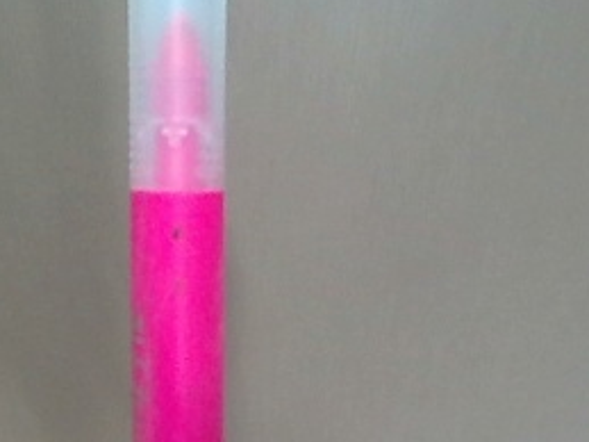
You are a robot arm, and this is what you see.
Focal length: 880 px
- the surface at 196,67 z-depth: 13cm
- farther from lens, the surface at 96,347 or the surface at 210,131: The surface at 96,347
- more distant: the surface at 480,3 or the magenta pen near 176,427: The surface at 480,3
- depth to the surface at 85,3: 22cm
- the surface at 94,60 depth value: 22cm
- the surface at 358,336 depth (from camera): 22cm
